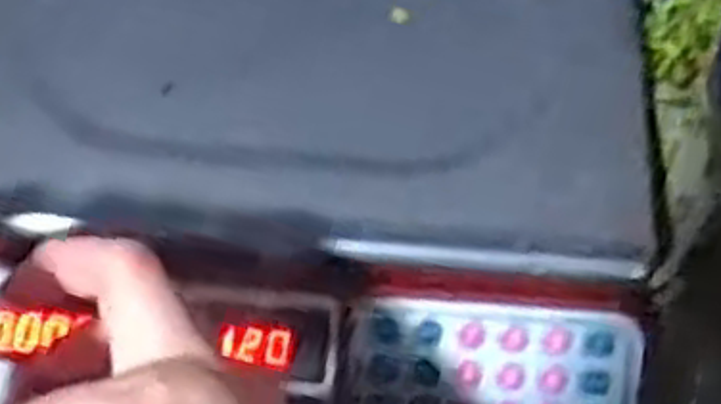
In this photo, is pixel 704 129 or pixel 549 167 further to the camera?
pixel 704 129

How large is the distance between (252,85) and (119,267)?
245mm

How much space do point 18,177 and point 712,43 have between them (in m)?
0.405

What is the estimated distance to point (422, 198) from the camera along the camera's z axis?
54.3cm

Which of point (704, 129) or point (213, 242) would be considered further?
point (704, 129)

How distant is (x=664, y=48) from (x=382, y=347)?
0.279 meters

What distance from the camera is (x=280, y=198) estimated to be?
0.542 metres

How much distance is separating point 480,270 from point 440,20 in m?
0.128

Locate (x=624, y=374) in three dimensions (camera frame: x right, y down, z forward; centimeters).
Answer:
(11.7, 7.6, 55.2)

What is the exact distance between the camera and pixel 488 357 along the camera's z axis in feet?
1.804

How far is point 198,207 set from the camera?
1.764ft

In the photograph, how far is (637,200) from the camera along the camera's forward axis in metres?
0.554

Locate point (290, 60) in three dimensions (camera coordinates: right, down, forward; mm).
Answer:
(-33, -67, 574)

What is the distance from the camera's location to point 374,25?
1.928 ft

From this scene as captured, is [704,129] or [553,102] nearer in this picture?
[553,102]

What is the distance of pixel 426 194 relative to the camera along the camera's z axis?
543 millimetres

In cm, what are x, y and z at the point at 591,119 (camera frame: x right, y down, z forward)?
(10.6, -3.8, 56.8)

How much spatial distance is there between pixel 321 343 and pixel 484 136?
11.9 centimetres

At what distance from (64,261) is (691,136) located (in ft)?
1.492

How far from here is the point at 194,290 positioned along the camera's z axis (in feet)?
1.765

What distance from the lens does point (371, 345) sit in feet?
1.797
